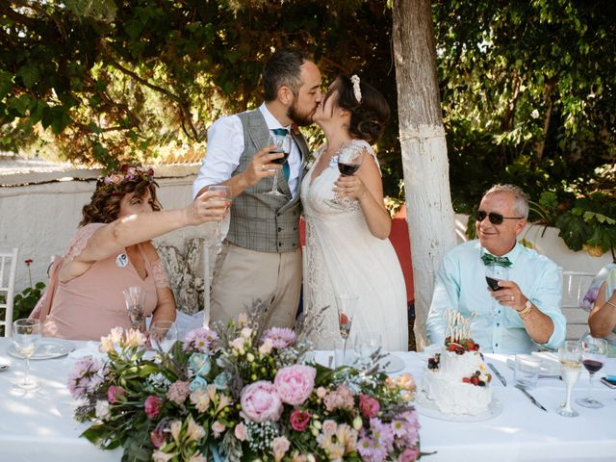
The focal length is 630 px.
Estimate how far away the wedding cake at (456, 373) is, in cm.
180.0
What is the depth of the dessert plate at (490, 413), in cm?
178.1
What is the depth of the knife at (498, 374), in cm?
211.3
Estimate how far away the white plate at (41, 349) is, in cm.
221.5
